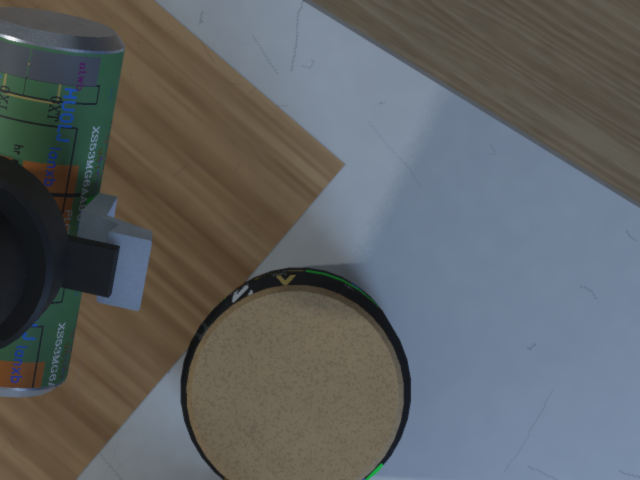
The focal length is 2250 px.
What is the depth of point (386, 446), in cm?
82.7
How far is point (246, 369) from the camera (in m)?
0.826
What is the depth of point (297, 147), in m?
0.956
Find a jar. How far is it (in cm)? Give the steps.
Pixel: (296, 381)
Endpoints: (182, 373), (409, 373)
Span in pixels = 409 - 182 = 227 px
Real span ≈ 8.5 cm
Depth = focal length * real span / span in pixels = 2250 * 8.5 / 227 = 84.3 cm
